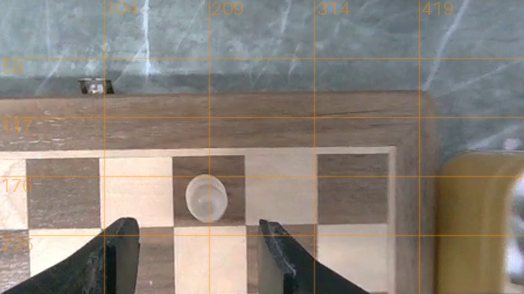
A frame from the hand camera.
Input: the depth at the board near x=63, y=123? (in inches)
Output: Approximately 8.3 in.
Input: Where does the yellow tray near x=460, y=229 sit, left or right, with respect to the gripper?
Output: Going by the photo, right.
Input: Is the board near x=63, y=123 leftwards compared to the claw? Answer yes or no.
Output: Yes.
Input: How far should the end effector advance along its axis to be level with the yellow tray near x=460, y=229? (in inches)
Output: Looks like 1.5 in.
